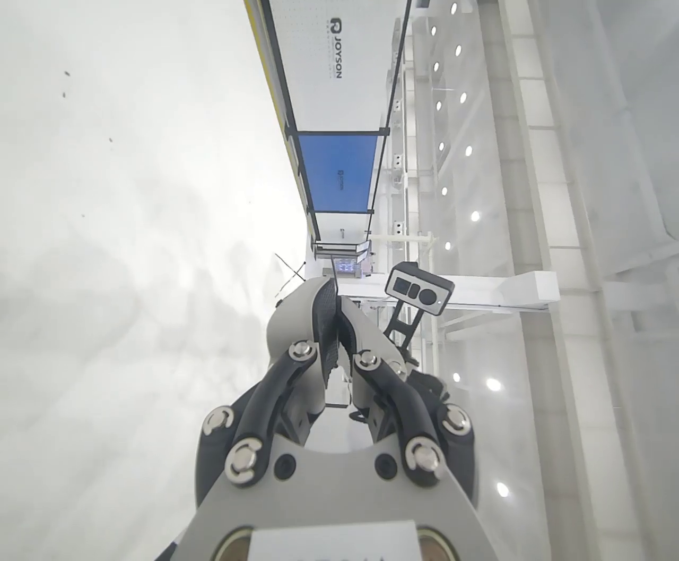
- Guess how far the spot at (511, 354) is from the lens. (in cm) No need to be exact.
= 385
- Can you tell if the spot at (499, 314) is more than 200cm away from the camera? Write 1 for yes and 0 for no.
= 1
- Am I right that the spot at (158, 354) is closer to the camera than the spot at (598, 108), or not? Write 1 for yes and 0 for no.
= 1
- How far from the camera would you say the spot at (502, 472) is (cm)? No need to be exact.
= 376
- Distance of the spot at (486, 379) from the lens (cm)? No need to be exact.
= 427
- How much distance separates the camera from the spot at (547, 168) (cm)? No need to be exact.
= 344
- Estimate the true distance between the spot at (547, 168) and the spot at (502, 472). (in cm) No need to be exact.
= 472
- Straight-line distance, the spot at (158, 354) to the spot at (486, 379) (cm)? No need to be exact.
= 517
